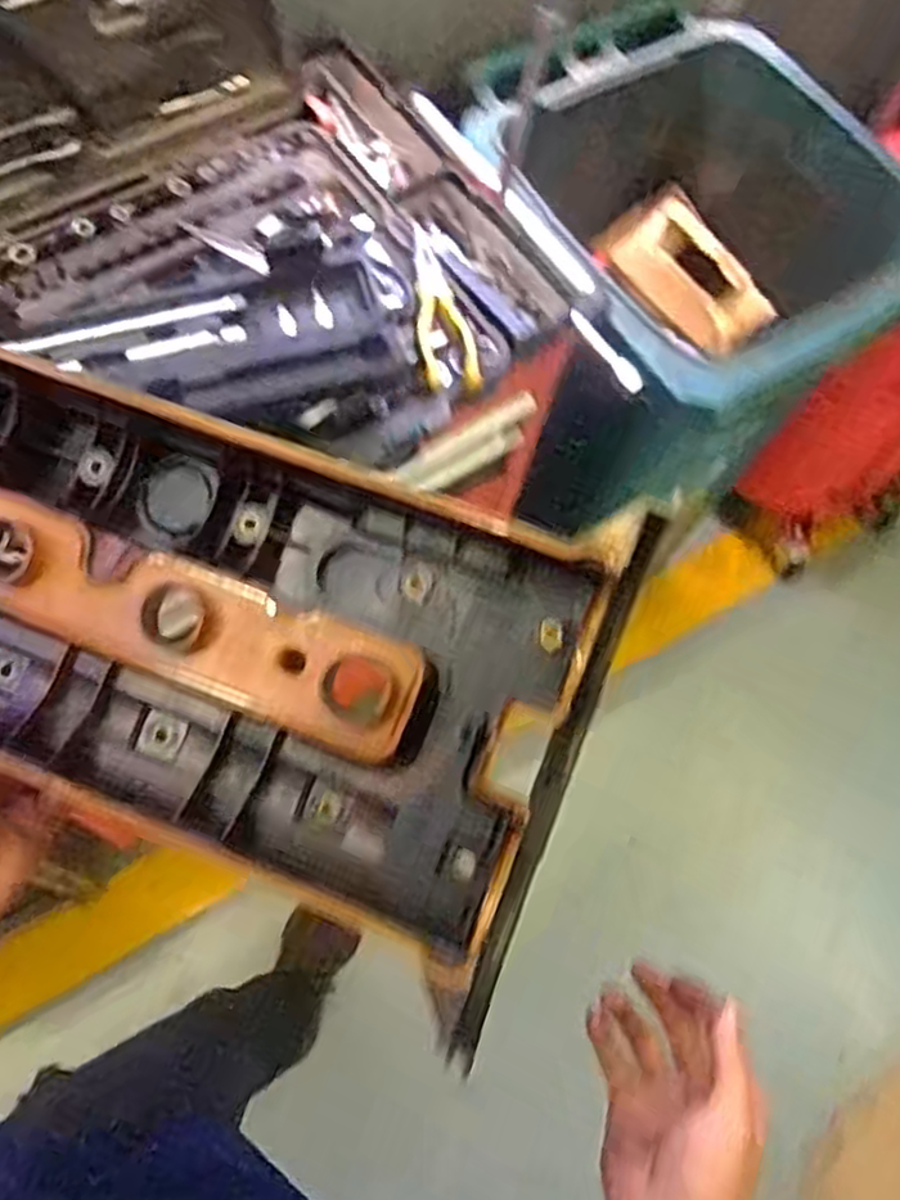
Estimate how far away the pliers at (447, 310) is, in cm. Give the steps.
Opposite edges: (413, 226), (449, 387)
True size parallel to the image plane ≈ 15.0 cm
Size in pixels = √((449 - 413)² + (387 - 226)²) = 165 px
Focal length ≈ 900 px
Depth = focal length · true size / size in pixels = 900 · 15.0 / 165 = 81.8 cm
